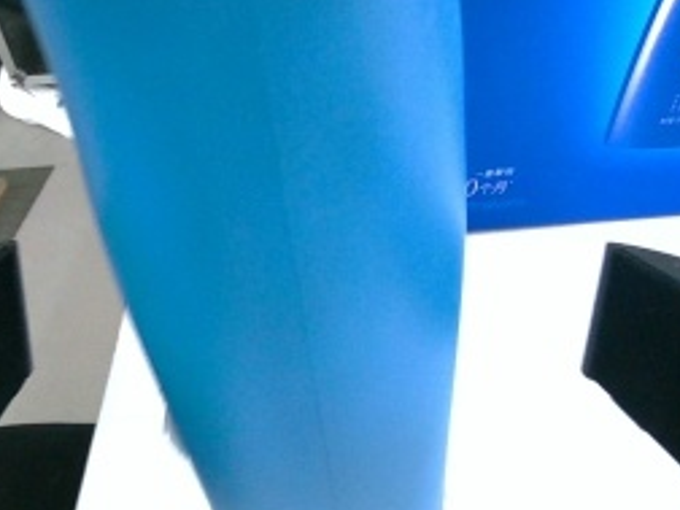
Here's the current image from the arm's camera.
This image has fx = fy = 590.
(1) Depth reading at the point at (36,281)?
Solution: 126.5 centimetres or so.
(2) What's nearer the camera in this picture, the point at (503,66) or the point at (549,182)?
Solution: The point at (503,66) is nearer the lens.
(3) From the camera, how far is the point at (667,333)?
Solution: The camera is 9.0 centimetres from the point at (667,333).
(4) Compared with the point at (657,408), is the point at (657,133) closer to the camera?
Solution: no
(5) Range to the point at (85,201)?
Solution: Estimated at 149.3 centimetres.
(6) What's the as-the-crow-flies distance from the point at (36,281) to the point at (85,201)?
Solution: ~31.0 centimetres
